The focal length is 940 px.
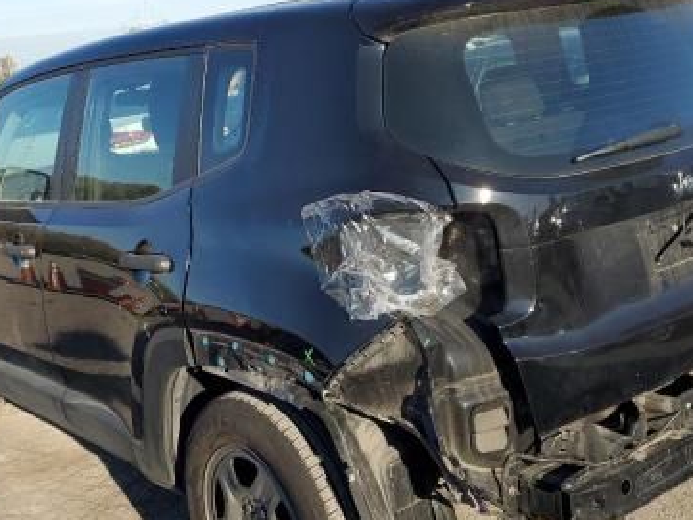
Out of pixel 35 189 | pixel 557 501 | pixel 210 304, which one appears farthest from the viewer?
pixel 35 189

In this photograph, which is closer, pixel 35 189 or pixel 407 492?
pixel 407 492

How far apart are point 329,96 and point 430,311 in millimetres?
669

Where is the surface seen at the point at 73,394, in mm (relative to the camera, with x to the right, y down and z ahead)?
(-1069, 526, 3642)

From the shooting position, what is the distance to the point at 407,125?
95.4 inches

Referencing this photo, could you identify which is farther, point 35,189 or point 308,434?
point 35,189

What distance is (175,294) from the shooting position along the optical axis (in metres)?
2.93

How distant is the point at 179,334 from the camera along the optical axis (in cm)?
292

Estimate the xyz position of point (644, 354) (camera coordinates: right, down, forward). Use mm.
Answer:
(787, 249, 2516)

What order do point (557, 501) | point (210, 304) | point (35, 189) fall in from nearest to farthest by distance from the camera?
1. point (557, 501)
2. point (210, 304)
3. point (35, 189)

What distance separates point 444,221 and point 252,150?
69 cm

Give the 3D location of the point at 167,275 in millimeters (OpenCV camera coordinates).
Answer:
(-567, 48, 2953)

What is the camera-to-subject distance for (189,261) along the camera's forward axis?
2871 mm

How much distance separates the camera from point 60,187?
3609 mm

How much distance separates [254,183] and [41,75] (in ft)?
5.47

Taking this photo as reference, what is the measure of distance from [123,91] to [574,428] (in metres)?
1.95

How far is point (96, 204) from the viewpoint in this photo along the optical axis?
3.36 m

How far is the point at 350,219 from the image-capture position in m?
2.36

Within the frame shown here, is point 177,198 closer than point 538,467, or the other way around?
point 538,467

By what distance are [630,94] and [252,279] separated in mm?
1214

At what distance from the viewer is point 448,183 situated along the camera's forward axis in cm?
234

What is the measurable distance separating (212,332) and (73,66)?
1459 millimetres

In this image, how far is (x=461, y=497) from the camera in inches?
92.9
